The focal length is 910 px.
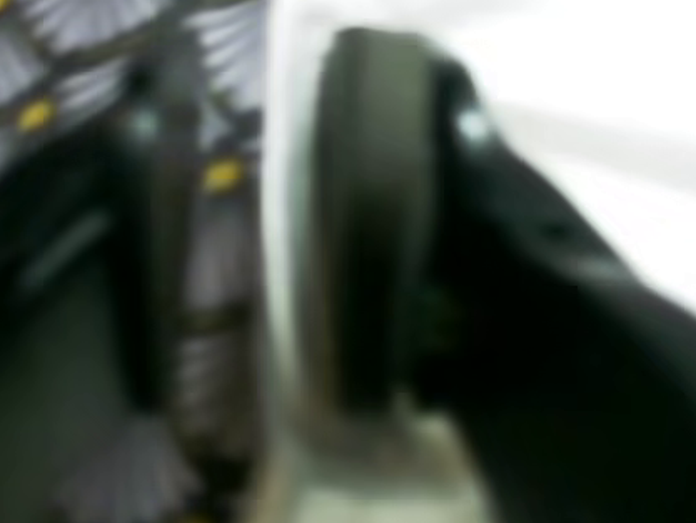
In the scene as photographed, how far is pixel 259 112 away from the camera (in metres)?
0.166

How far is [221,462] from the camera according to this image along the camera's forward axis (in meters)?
0.158

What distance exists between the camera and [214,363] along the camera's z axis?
16.0 cm

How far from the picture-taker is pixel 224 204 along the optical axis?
0.165 m

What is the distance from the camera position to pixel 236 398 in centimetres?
15.9

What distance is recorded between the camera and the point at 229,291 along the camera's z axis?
16.2 cm
